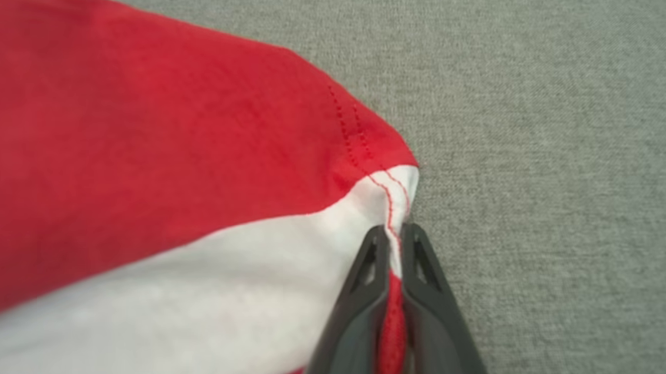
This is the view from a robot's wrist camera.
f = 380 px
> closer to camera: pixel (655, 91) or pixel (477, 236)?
pixel (477, 236)
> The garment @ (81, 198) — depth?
approximately 4.1 in
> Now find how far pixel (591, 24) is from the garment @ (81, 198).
approximately 7.3 in
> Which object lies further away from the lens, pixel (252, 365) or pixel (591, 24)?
pixel (591, 24)
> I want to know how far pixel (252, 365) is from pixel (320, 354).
approximately 0.9 in
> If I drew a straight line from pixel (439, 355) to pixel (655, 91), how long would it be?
approximately 4.9 in
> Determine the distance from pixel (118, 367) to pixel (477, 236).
approximately 3.4 in
